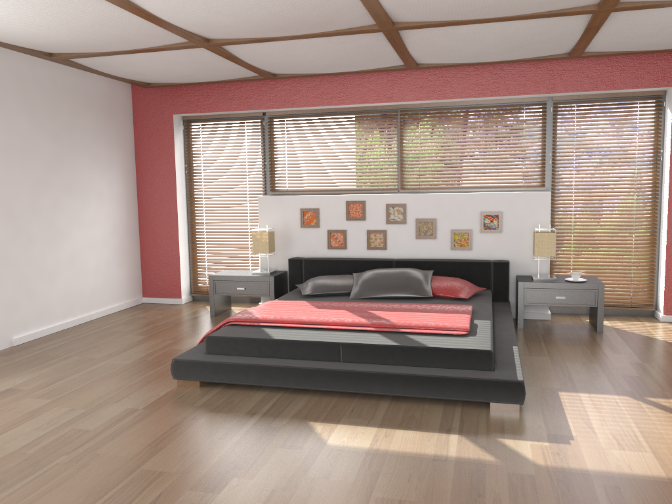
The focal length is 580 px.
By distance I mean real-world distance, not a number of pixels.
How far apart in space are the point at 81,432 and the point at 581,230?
4.68 meters

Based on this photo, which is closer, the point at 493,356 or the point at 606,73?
the point at 493,356

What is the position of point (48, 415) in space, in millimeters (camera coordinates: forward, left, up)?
(3329, 1646, -937)

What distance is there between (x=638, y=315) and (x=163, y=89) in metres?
5.39

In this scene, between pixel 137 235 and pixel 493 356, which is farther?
pixel 137 235

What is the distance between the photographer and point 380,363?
357 cm

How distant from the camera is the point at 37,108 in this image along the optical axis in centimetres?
512

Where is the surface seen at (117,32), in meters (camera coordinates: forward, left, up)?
(3.93, 1.47, 1.48)

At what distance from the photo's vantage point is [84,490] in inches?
97.7

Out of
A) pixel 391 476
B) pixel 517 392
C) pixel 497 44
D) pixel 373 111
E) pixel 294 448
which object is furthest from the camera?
pixel 373 111

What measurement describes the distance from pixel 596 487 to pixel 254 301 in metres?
4.62

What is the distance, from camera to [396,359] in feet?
11.6

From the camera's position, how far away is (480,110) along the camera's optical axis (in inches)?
225

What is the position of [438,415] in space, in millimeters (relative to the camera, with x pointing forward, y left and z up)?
(3237, -571, -907)

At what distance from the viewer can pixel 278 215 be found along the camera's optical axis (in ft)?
19.9

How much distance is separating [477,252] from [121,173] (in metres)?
3.84

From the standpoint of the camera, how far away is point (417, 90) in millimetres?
5671

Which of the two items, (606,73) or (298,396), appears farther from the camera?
(606,73)

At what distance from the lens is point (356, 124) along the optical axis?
604 cm

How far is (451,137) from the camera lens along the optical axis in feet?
19.1

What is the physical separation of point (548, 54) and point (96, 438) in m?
4.50

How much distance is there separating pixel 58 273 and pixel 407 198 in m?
3.36

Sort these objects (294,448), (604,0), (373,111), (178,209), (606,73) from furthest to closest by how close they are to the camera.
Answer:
(178,209) > (373,111) > (606,73) > (604,0) > (294,448)
